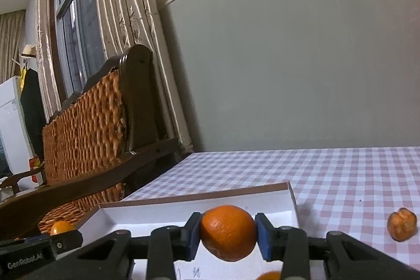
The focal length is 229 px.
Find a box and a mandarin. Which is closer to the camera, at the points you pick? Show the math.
Box: at (291, 198), depth ≈ 25.9 cm
Mandarin: at (228, 232), depth ≈ 11.9 cm
Depths: 11.9 < 25.9
Answer: mandarin
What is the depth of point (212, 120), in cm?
70.4
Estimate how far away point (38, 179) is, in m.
1.680
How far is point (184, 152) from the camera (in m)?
0.742
